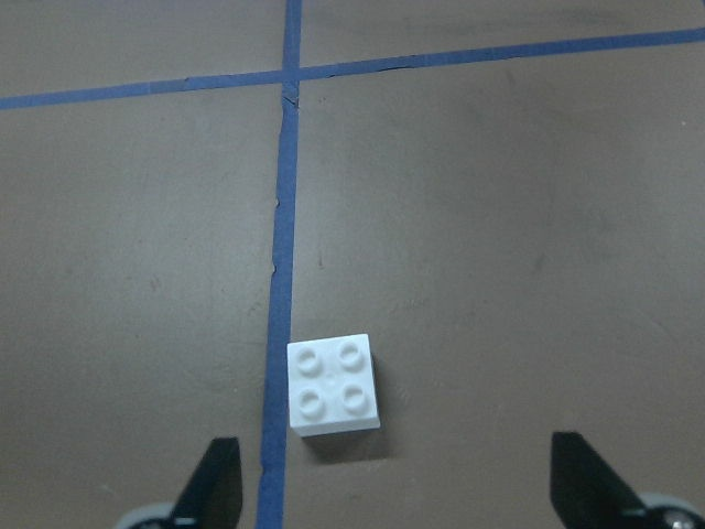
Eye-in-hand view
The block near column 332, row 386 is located 3.8 centimeters from the end effector's fingertips.
